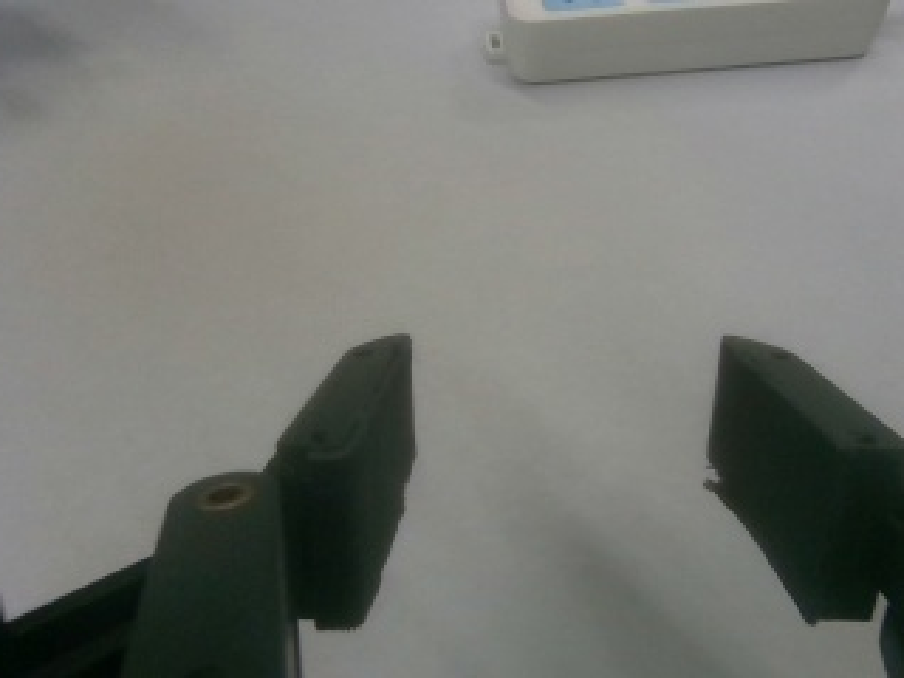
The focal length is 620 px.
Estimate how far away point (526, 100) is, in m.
0.26
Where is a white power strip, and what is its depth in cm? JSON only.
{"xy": [563, 38], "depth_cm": 25.7}
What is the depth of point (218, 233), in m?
0.21
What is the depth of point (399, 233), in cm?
21.1
